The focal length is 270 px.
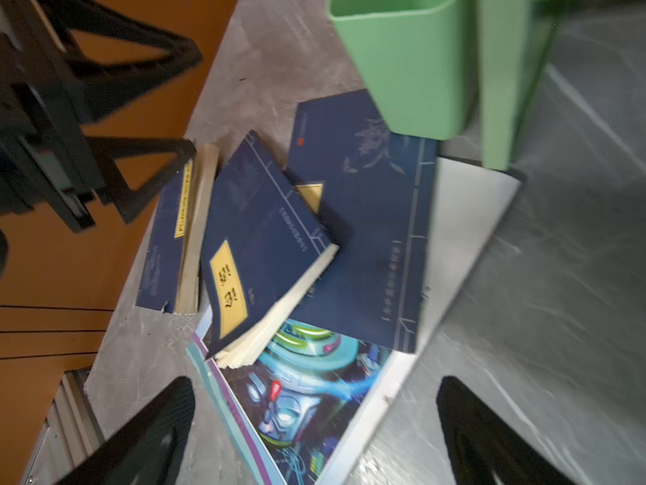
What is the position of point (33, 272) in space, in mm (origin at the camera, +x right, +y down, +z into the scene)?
(-400, 39, 363)

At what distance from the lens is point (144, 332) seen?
34.2cm

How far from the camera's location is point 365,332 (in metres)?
0.178

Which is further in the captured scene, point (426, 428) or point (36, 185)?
point (426, 428)

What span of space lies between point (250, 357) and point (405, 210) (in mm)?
164

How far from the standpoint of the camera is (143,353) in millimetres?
333

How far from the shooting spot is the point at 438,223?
179 millimetres

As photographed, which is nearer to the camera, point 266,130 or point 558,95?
point 558,95

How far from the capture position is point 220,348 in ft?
0.704

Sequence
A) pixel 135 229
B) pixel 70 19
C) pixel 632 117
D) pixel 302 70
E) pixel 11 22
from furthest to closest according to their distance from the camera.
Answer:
pixel 135 229 → pixel 302 70 → pixel 632 117 → pixel 70 19 → pixel 11 22

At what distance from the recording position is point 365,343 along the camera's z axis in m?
0.189

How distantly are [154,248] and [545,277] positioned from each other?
0.403m

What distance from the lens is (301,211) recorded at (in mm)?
211

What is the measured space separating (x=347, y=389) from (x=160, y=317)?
26.1 centimetres

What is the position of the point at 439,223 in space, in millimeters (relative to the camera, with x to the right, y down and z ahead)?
(75, -12, 178)

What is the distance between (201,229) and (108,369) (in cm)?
24.4

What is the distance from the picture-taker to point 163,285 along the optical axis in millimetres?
320
